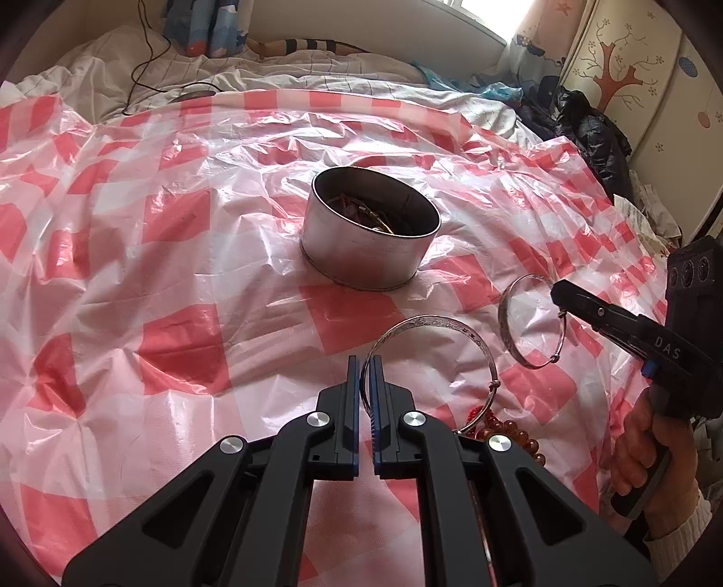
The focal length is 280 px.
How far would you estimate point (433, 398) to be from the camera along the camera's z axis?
0.514ft

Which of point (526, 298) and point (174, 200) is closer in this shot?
point (174, 200)

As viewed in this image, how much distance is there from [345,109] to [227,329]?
434 millimetres

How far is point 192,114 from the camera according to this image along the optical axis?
12.25 inches

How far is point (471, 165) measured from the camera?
438 millimetres

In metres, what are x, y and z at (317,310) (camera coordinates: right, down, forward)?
(-0.026, 0.010, 0.170)

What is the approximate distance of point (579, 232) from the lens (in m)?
0.367

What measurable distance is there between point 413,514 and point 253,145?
1.150 ft

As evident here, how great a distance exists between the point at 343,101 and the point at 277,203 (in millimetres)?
320

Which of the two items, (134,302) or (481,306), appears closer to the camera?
(134,302)

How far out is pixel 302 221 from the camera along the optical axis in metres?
0.223

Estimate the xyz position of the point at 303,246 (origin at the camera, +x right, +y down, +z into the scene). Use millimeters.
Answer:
(-40, -35, 197)

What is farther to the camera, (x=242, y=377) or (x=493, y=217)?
(x=493, y=217)

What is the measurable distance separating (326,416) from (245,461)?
0.095 feet

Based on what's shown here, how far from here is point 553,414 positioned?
0.480ft

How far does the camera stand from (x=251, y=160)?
250mm

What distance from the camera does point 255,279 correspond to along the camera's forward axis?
0.554ft
